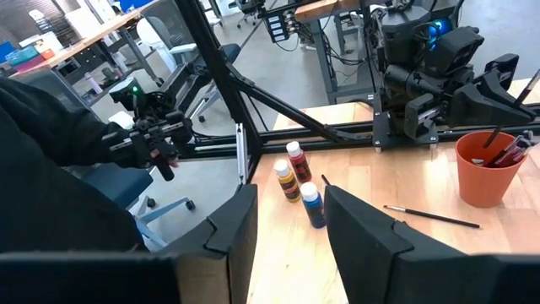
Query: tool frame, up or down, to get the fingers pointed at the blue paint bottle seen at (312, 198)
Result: down
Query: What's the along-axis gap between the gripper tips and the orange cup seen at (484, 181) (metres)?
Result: 0.261 metres
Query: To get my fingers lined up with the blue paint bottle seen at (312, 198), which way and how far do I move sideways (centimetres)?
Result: right 6.4 centimetres
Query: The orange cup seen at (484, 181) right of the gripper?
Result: yes
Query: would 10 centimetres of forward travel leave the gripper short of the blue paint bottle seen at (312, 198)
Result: yes
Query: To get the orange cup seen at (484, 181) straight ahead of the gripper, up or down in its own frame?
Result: down
